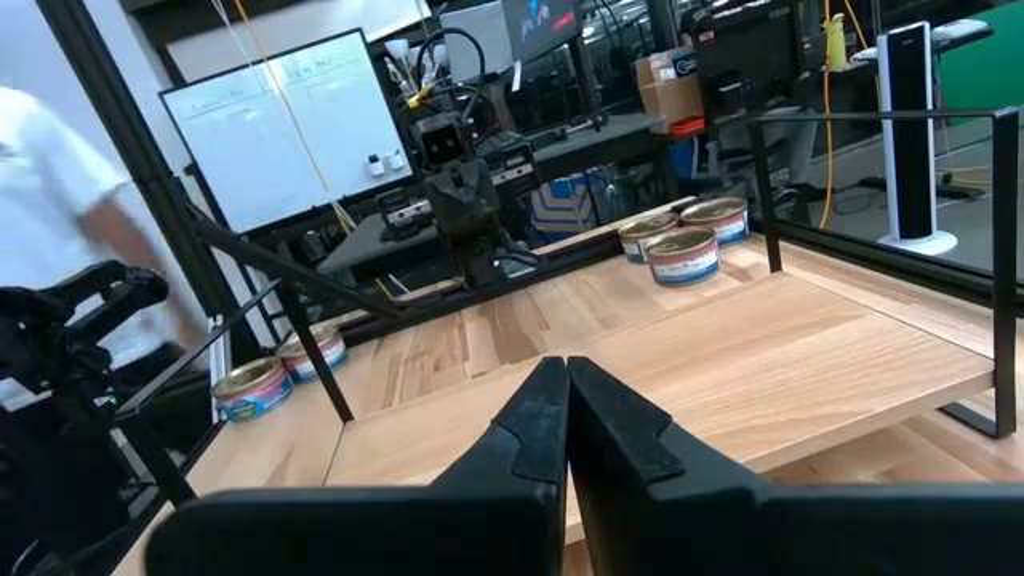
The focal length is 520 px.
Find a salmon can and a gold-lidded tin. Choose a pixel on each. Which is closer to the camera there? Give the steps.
Salmon can: at (684, 250), depth: about 62.6 cm
Gold-lidded tin: at (642, 231), depth: about 70.8 cm
Depths: 62.6 < 70.8
Closer to the camera: salmon can
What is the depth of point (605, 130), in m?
1.075
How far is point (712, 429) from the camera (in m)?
0.363
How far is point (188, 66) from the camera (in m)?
2.848
